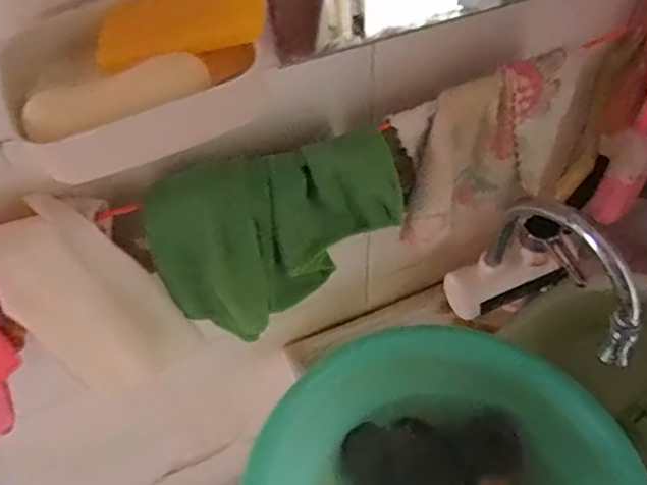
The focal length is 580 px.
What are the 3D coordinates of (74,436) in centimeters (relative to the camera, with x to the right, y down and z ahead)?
(-35.2, 27.6, 84.3)

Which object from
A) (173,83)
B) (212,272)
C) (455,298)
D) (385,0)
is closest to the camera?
(173,83)

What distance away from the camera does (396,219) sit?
441 mm

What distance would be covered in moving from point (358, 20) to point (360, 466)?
66.07 inches

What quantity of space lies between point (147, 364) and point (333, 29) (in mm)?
1797

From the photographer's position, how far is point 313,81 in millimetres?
386

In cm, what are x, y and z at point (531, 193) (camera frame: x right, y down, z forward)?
(18.8, -4.5, 51.3)

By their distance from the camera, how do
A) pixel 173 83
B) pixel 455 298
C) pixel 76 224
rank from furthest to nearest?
pixel 455 298 → pixel 76 224 → pixel 173 83

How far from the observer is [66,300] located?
14.66 inches

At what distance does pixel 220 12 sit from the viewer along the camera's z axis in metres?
0.28

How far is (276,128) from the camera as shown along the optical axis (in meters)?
0.40

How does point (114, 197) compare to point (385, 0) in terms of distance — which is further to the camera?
point (385, 0)

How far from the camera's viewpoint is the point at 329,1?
193.8cm

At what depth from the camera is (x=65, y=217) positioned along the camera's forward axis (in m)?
0.37

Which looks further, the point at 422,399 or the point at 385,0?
the point at 385,0

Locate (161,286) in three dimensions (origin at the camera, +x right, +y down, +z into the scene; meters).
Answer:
(-0.116, 0.032, 0.425)

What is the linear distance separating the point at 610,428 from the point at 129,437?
0.64m

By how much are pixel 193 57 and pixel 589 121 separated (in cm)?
44.5

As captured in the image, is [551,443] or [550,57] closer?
[550,57]

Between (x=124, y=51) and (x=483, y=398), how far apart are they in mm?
482

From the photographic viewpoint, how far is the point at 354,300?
696mm

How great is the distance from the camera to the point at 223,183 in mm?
391

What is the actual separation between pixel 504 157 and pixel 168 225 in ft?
0.92
